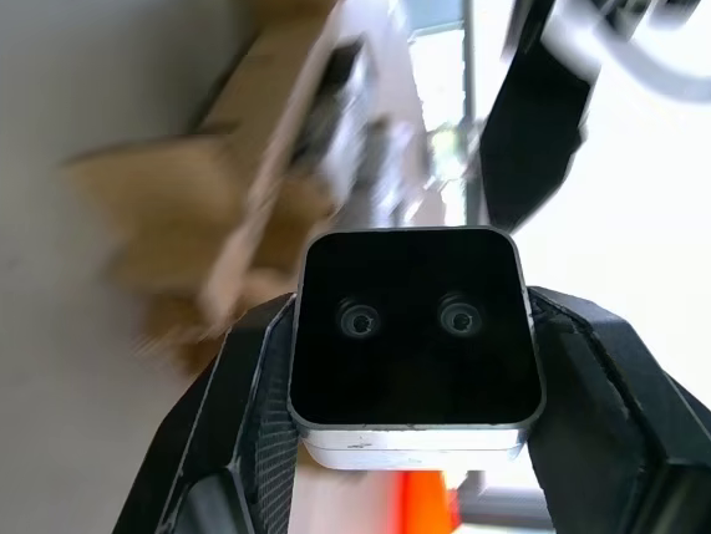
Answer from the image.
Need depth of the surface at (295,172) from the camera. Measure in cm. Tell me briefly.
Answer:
Its depth is about 17.2 centimeters.
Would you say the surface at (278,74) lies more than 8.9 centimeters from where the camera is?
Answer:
yes
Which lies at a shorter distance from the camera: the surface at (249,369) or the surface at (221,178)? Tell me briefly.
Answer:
the surface at (249,369)
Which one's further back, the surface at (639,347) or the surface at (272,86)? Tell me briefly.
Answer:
The surface at (272,86).
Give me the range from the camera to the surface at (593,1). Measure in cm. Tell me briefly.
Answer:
Maybe 13.6 centimeters.
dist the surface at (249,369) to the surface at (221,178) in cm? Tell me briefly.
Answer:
The distance is about 6.5 centimeters.
